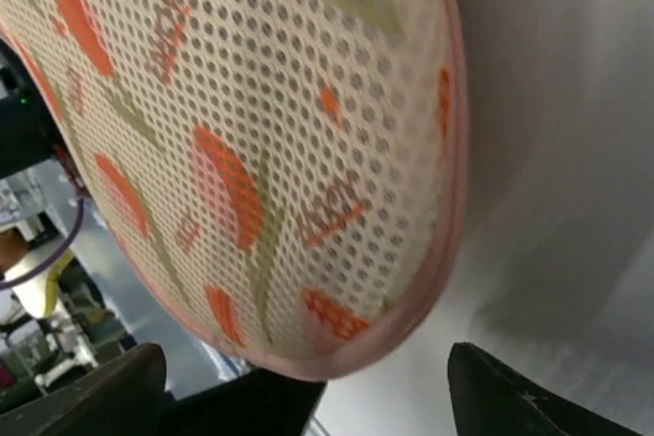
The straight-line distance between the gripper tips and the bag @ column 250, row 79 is seven centimetres.
